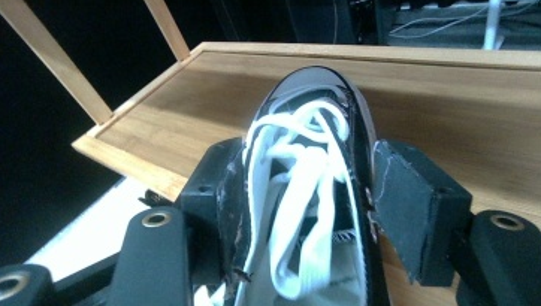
From the surface at (x=356, y=33) to the surface at (x=29, y=96) it is 122cm.
Subtracting the depth of the surface at (x=29, y=96) from that of the surface at (x=356, y=33) gives 64cm.
Looking through the camera, the surface at (x=402, y=33) is about 163cm away.
Between the surface at (x=302, y=33) and the surface at (x=380, y=61), the one more in the foreground is the surface at (x=380, y=61).
The surface at (x=316, y=36) is at a depth of 144cm.
The surface at (x=189, y=161) lies at roughly 28cm from the camera.
